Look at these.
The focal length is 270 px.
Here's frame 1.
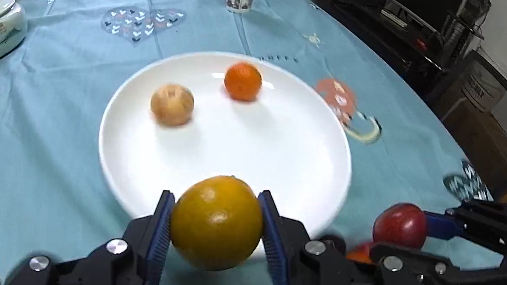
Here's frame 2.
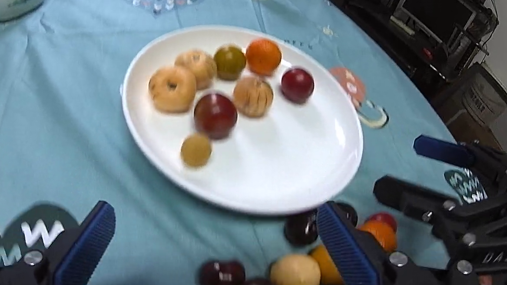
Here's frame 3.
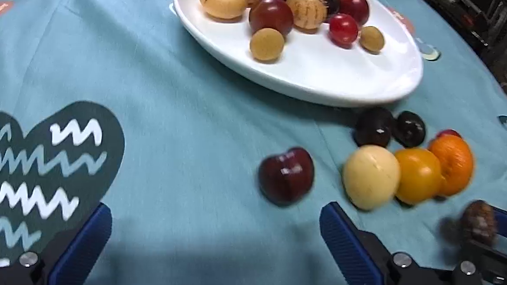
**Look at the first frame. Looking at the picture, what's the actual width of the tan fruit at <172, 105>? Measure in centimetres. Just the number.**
4.7

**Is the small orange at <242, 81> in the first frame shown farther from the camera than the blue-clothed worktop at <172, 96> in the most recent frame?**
yep

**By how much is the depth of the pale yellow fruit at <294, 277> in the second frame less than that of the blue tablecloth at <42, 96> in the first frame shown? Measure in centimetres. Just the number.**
14.3

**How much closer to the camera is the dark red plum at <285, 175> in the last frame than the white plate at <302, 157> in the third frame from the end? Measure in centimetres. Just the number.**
14.6

